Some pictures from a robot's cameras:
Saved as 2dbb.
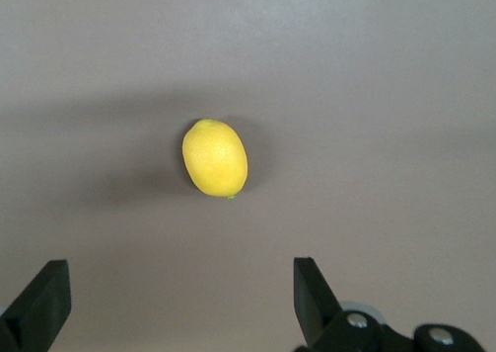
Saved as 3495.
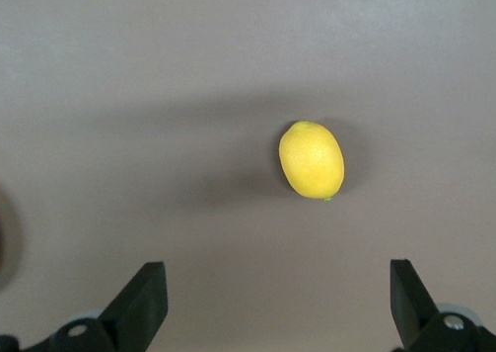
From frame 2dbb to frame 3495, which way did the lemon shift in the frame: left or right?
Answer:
Right
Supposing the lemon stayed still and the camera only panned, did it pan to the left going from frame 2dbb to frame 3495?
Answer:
Yes
